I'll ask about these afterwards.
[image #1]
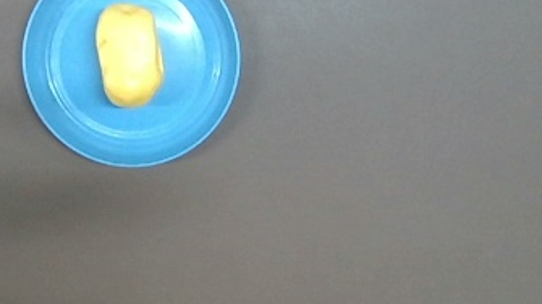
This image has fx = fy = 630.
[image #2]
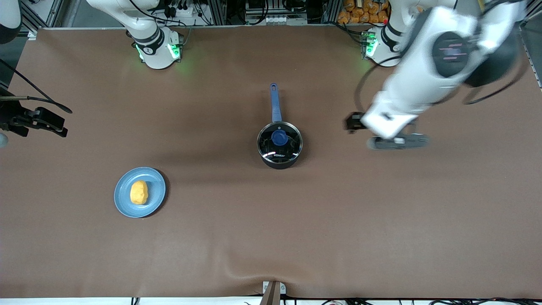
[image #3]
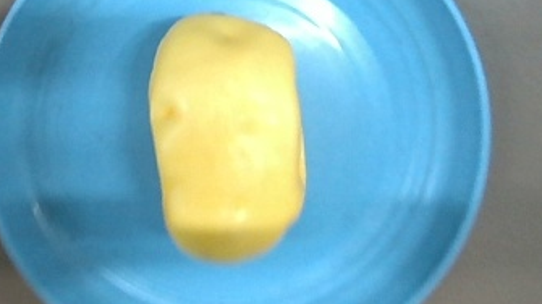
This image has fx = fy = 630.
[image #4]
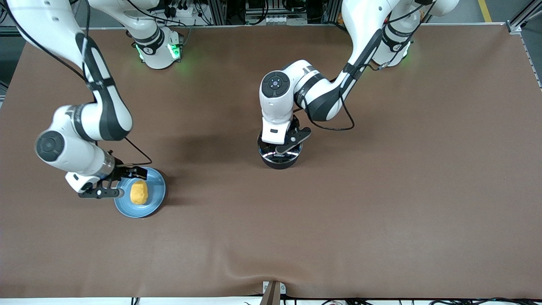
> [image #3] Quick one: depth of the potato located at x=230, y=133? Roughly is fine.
roughly 21 cm
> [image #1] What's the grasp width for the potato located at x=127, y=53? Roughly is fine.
roughly 5 cm
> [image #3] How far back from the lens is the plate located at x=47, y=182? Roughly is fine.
roughly 26 cm
